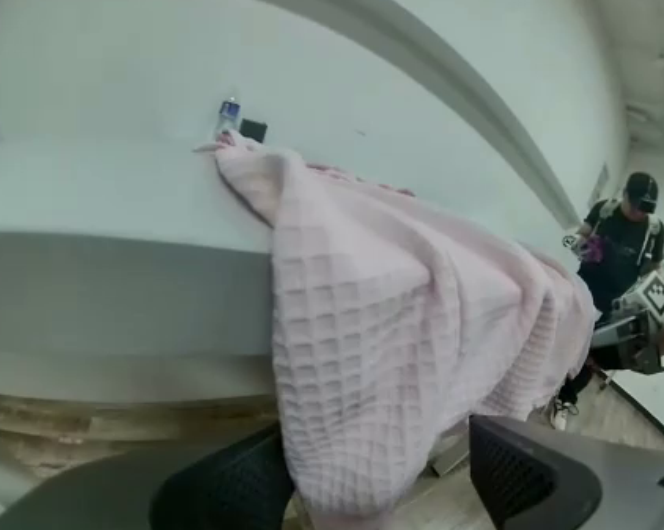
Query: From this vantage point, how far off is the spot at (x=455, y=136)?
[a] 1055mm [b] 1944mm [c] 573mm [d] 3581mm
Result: a
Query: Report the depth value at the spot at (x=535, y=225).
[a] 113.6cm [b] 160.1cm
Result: b
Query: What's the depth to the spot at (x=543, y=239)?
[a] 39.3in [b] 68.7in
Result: b
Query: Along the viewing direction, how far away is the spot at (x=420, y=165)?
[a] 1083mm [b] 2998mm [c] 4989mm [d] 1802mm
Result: a
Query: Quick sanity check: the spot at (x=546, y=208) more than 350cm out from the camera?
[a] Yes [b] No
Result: b
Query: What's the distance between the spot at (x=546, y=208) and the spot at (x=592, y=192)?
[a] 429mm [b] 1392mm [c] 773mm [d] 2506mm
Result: c
